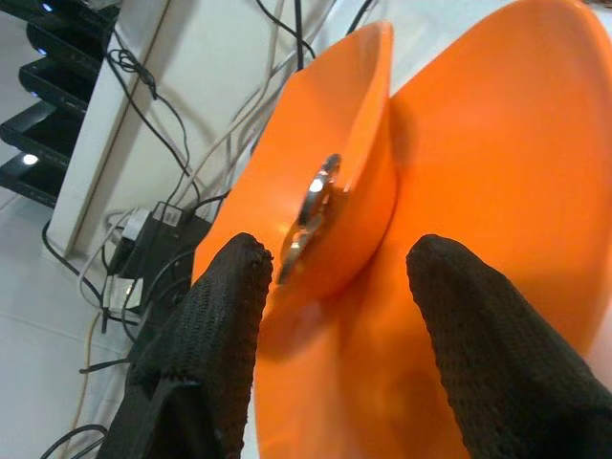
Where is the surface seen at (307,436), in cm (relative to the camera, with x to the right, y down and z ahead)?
(-0.1, 9.5, 17.6)

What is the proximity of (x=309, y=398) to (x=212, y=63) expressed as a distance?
0.450 metres

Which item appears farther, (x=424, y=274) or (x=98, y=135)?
(x=98, y=135)

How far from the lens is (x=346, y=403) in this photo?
0.166 metres

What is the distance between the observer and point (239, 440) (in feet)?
0.229

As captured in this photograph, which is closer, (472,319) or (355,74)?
(472,319)

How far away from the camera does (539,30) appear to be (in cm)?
14.2

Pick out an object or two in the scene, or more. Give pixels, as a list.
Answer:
- metal spoon [314,205]

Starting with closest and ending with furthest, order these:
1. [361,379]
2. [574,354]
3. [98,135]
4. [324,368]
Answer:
[574,354] < [361,379] < [324,368] < [98,135]

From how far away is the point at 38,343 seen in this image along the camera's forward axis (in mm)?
564

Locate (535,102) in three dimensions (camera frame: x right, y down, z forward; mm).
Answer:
(82, -45, 138)

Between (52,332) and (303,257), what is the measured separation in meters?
0.606

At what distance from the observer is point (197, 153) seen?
1.915 ft

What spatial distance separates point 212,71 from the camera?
507 mm

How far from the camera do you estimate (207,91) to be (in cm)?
52.3

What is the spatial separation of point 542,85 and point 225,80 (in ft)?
1.482

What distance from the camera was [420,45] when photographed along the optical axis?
0.931ft

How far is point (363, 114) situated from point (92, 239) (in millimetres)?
677
